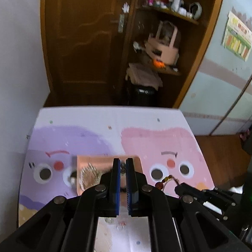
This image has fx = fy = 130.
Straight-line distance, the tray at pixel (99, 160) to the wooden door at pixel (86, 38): 122 centimeters.
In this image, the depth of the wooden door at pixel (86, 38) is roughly 105 centimeters.
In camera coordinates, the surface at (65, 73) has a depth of 131 centimeters.
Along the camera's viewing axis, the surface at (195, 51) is 68 centimeters out.
